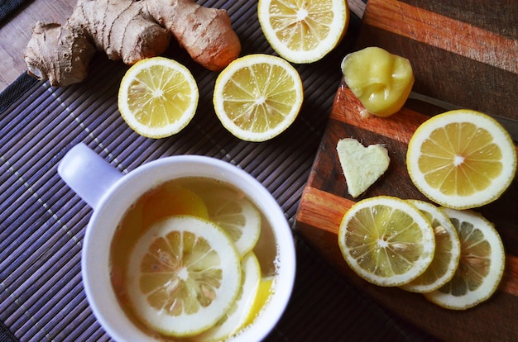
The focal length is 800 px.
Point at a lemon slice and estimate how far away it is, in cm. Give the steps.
Pixel: (183, 276)
Endpoints: (160, 332), (204, 220)
Size in pixels = sqrt((204 - 160)**2 + (332 - 220)**2) = 120 px
Real size ~ 5.6 cm
Distance from the camera = focal length * real size / size in pixels = 800 * 5.6 / 120 = 37.3 cm
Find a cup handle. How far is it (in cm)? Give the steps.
Pixel: (88, 173)
Endpoints: (66, 153), (107, 192)
Size in pixels = sqrt((107 - 66)**2 + (192 - 153)**2) = 57 px
Real size ~ 2.5 cm
Distance from the camera = focal length * real size / size in pixels = 800 * 2.5 / 57 = 35.1 cm
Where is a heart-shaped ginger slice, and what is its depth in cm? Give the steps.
Pixel: (362, 163)
Endpoints: (355, 139), (366, 188)
Size in pixels = sqrt((366 - 355)**2 + (188 - 139)**2) = 50 px
Real size ~ 2.6 cm
Distance from the camera = focal length * real size / size in pixels = 800 * 2.6 / 50 = 41.6 cm
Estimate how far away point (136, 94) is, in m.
0.414
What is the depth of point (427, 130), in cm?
40.2
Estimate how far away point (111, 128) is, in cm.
42.6
